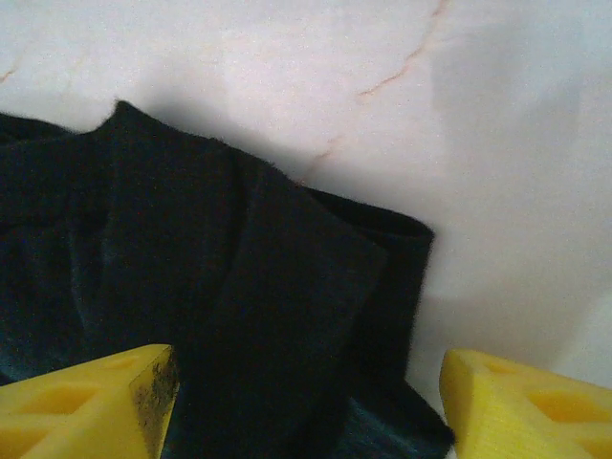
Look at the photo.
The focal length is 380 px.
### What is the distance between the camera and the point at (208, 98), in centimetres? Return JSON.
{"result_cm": 10.5}

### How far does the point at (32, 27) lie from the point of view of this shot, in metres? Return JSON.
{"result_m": 0.124}

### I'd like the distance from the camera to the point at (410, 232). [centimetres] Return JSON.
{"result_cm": 9.2}

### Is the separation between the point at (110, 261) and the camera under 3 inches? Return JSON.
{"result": false}

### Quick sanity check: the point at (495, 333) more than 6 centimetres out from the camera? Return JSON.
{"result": true}

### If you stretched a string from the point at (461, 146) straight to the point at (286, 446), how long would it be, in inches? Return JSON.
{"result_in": 3.3}

